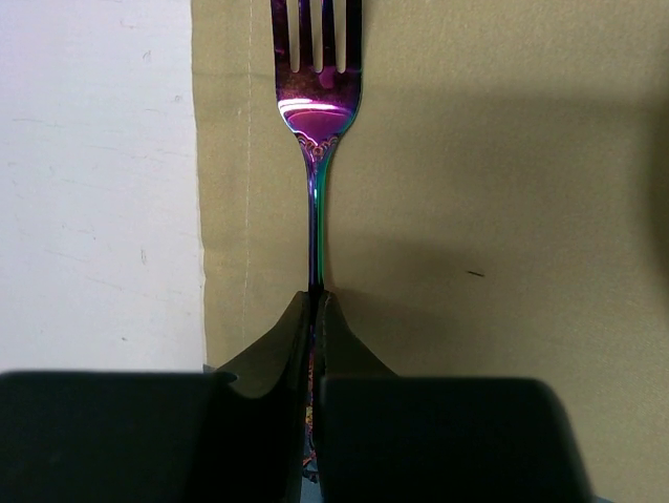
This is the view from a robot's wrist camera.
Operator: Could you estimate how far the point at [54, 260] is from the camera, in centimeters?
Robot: ~20.8cm
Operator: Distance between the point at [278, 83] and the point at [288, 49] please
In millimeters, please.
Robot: ~10mm
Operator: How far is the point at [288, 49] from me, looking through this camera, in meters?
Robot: ~0.125m
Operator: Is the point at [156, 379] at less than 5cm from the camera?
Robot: yes
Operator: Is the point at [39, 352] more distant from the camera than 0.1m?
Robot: yes
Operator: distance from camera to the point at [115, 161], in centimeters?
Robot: ~17.2cm
